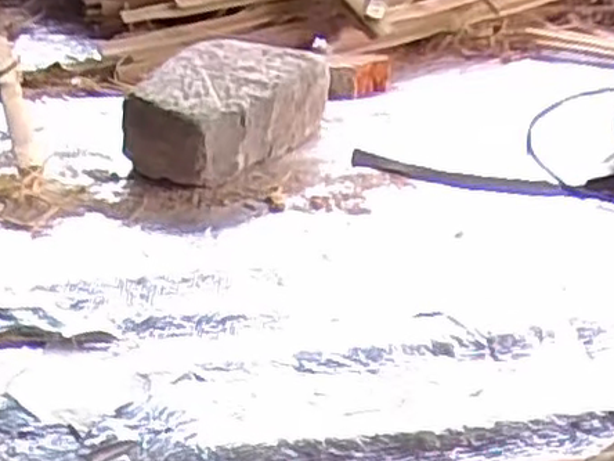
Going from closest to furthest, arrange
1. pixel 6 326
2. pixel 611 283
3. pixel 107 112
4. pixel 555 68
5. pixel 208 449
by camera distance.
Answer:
pixel 208 449
pixel 6 326
pixel 611 283
pixel 107 112
pixel 555 68

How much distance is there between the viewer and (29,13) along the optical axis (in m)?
1.349

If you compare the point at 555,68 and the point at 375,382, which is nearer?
the point at 375,382

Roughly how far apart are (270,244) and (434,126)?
13.36 inches

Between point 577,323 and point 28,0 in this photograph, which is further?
point 28,0

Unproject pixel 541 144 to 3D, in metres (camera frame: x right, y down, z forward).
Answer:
(0.272, -0.100, 1.077)

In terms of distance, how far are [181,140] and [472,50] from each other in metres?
0.562

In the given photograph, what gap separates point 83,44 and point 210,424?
768 millimetres

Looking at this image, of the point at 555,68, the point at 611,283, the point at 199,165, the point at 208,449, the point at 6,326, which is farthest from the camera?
the point at 555,68

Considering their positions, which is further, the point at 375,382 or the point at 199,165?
the point at 199,165

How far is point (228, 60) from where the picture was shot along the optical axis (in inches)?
39.75

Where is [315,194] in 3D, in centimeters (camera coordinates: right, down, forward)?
(0.9, -3.8, 96.4)

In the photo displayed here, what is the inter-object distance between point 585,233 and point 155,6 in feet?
2.249

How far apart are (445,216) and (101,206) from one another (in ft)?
1.190

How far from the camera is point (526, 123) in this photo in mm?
1123

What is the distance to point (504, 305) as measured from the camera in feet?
2.732

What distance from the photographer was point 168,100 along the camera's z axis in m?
0.944

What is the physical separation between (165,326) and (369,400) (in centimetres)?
19.4

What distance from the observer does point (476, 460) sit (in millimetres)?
696

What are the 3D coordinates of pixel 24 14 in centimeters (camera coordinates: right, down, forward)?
(-43.2, -32.9, 135.1)

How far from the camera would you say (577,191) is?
3.323 feet

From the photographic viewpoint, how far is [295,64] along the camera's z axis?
1025 mm

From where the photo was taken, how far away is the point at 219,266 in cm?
85.4
